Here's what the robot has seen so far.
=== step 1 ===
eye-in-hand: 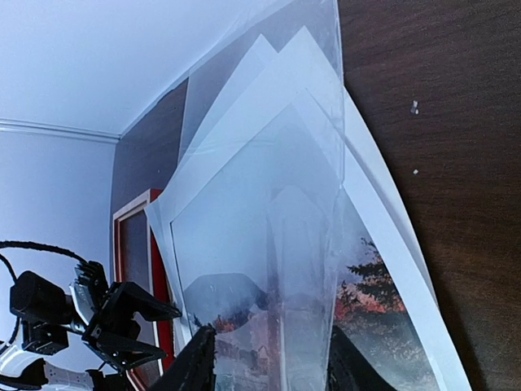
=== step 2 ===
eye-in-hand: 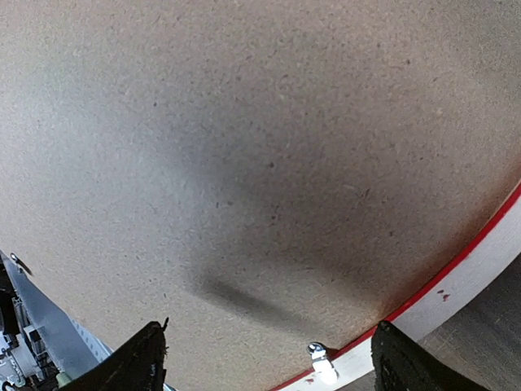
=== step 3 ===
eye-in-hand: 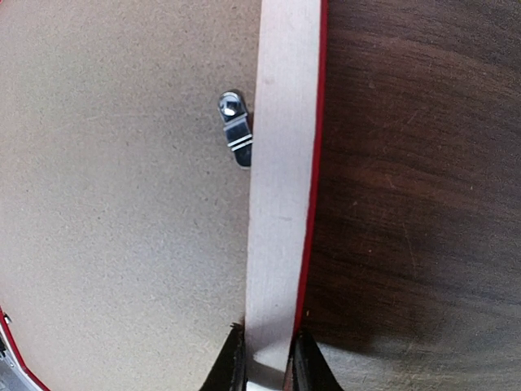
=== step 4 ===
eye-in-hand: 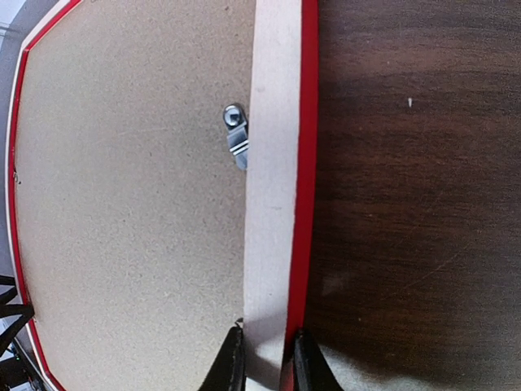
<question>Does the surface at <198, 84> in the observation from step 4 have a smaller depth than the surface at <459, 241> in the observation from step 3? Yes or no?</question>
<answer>No.</answer>
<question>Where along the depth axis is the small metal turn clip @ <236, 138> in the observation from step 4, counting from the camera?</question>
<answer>About 92 mm.</answer>
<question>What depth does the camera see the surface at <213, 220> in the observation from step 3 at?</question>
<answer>About 92 mm.</answer>
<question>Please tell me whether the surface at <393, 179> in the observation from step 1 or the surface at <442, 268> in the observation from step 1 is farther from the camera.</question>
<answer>The surface at <393, 179> in the observation from step 1.</answer>
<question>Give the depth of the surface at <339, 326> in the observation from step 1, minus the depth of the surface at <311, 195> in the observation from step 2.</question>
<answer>68 mm.</answer>
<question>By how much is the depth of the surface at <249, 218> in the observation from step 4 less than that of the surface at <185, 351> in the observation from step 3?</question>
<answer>32 mm.</answer>
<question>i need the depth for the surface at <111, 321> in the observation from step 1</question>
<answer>About 263 mm.</answer>
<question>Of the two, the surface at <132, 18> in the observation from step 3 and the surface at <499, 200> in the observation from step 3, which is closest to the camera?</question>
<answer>The surface at <499, 200> in the observation from step 3.</answer>
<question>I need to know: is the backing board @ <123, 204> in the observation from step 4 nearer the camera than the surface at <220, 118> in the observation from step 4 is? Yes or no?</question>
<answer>No.</answer>
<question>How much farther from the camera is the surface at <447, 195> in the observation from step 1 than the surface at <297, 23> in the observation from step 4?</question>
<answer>45 mm.</answer>
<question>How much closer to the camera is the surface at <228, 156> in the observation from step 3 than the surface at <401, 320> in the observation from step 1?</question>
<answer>39 mm.</answer>
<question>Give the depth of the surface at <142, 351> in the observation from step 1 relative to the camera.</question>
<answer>About 251 mm.</answer>
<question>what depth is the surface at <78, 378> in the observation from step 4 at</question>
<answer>About 198 mm.</answer>
